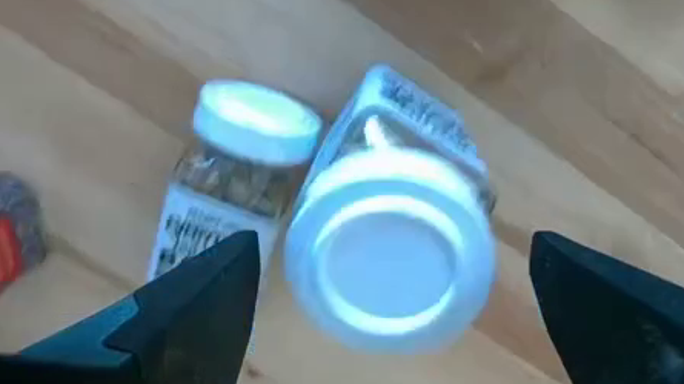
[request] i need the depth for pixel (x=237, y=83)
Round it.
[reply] Roughly 0.20 meters from the viewpoint.
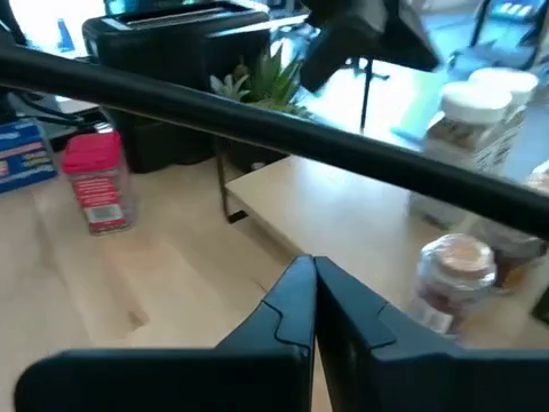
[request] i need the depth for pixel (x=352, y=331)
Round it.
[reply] Roughly 0.06 meters from the viewpoint.
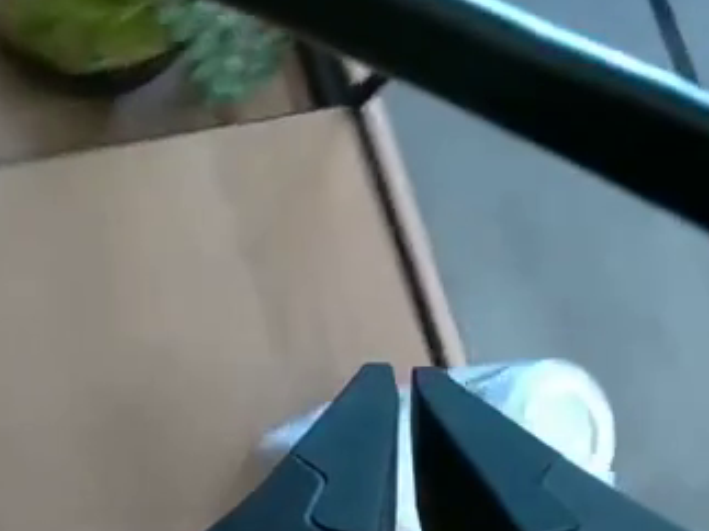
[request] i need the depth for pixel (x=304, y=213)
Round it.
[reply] Roughly 0.32 meters from the viewpoint.
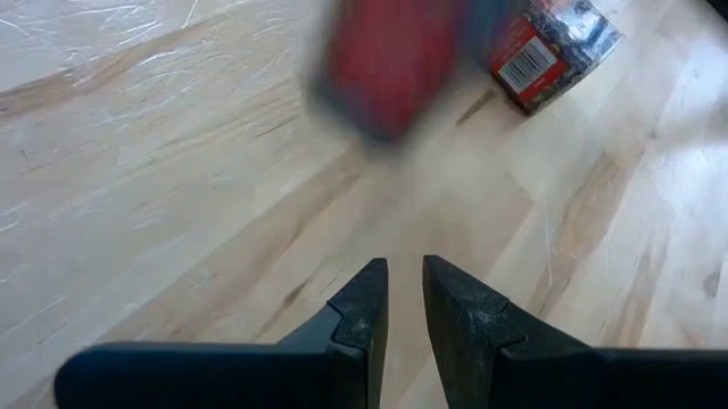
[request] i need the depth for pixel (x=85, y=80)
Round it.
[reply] Roughly 0.14 meters from the viewpoint.
